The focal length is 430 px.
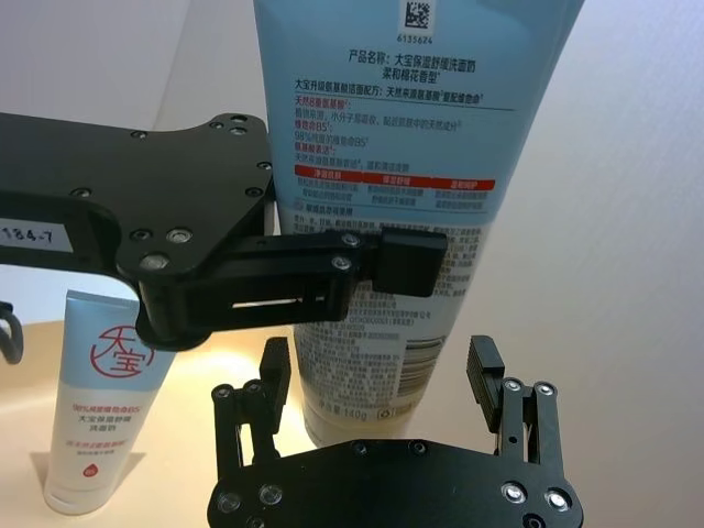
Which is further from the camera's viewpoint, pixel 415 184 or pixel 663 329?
pixel 663 329

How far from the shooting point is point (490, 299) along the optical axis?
40.5cm

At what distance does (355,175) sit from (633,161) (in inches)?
12.54

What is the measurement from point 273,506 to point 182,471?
0.337 meters

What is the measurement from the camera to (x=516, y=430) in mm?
131

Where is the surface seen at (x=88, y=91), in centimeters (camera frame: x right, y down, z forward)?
(-42.7, -27.7, 68.7)

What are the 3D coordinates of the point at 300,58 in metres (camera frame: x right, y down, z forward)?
(-0.012, -0.047, 0.099)

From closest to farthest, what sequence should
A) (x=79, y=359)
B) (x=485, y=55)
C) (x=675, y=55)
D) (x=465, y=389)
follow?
(x=485, y=55), (x=79, y=359), (x=675, y=55), (x=465, y=389)

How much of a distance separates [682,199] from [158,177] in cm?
36.3

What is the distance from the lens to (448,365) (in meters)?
0.431

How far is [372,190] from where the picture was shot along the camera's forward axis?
11.5cm

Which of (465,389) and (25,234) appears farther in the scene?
(465,389)

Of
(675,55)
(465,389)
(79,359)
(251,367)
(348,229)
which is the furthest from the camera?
(251,367)

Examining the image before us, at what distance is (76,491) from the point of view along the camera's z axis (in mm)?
310

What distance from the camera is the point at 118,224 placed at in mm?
105

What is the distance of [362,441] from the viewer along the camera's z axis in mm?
121

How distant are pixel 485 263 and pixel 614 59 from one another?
0.194 metres

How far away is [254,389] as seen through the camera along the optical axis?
0.147 m

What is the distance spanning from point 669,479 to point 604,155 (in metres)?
0.260

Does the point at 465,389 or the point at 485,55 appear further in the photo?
the point at 465,389

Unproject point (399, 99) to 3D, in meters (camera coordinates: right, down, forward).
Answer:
(0.011, -0.039, 0.103)

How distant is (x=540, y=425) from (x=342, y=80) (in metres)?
0.114

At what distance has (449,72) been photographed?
0.100 m
